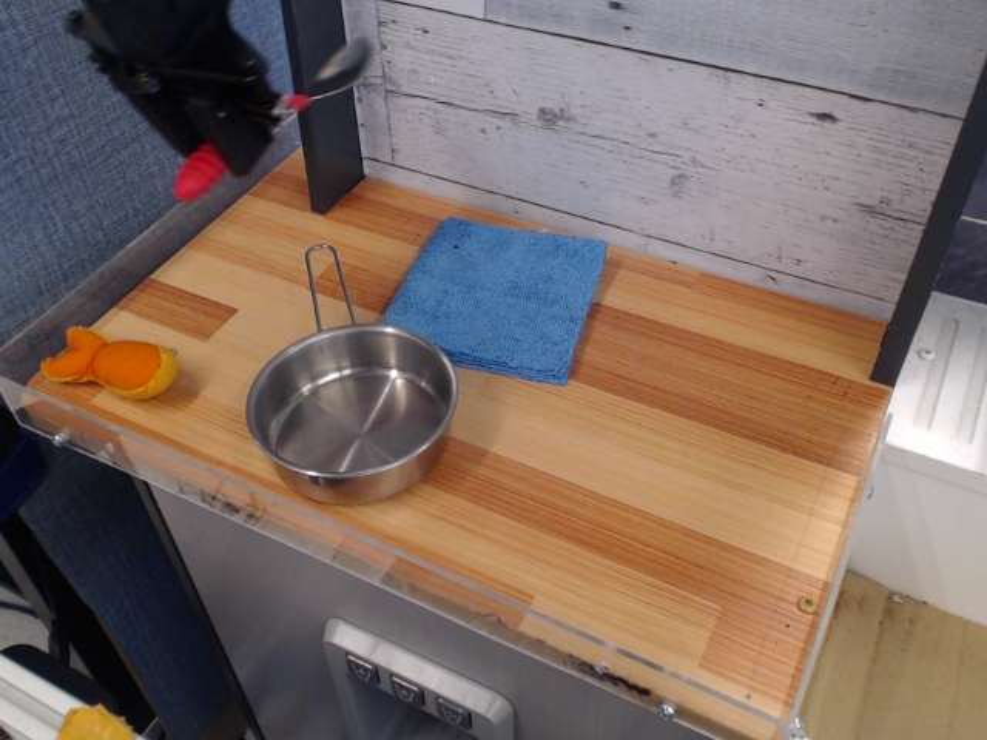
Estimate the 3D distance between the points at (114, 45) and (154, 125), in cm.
4.8
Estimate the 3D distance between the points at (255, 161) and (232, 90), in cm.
4.6
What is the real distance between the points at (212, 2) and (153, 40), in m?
0.03
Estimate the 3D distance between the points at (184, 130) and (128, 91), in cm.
3.3
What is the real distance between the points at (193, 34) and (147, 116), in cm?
5.4
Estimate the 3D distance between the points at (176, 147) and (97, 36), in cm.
5.8
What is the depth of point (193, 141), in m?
0.42
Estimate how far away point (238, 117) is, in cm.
38.5
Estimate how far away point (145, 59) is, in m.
0.36
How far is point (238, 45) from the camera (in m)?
0.36
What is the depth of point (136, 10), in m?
0.34
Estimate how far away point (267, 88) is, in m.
0.36
